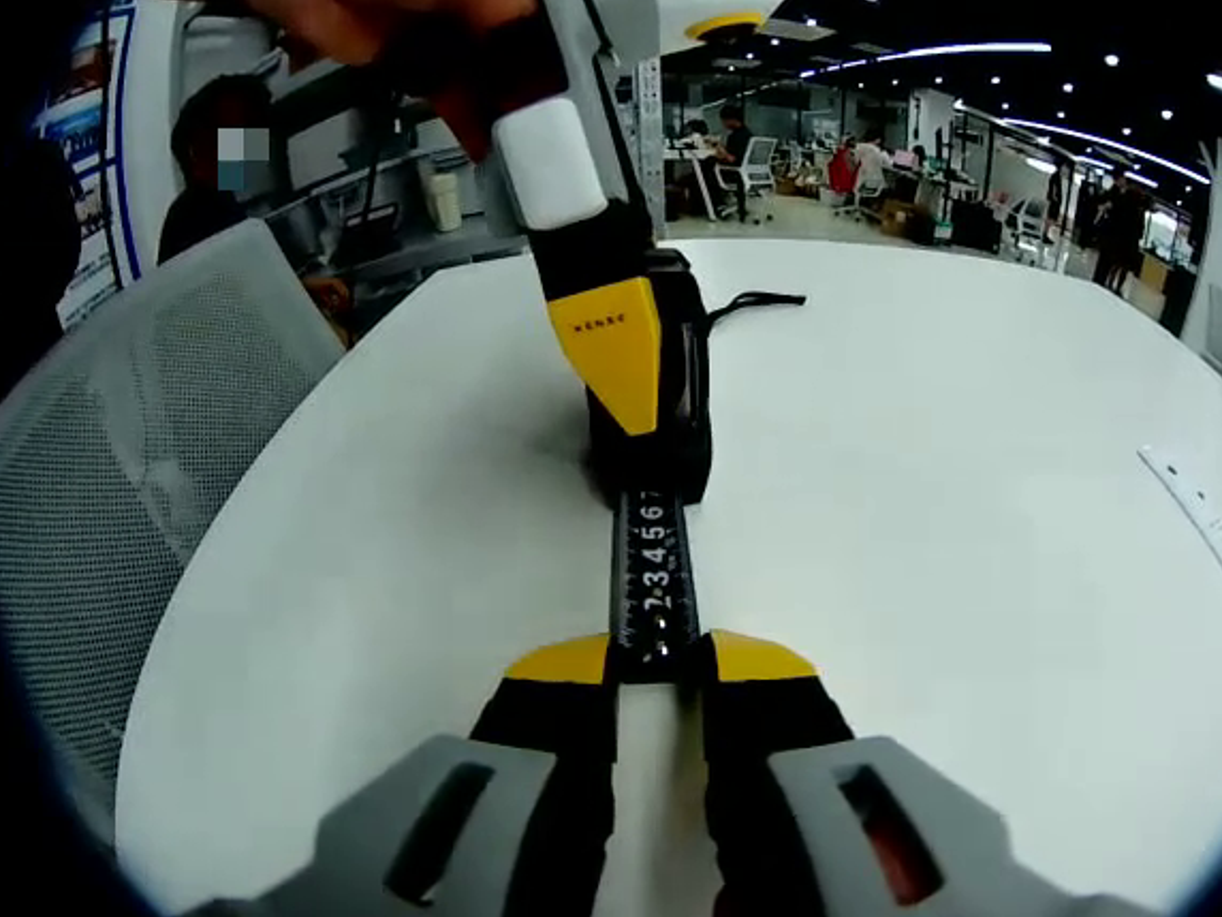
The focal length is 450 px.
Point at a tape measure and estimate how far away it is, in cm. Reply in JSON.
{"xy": [654, 625], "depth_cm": 11.6}
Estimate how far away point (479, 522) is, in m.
0.172
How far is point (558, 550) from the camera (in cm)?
16.0
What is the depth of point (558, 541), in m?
0.164
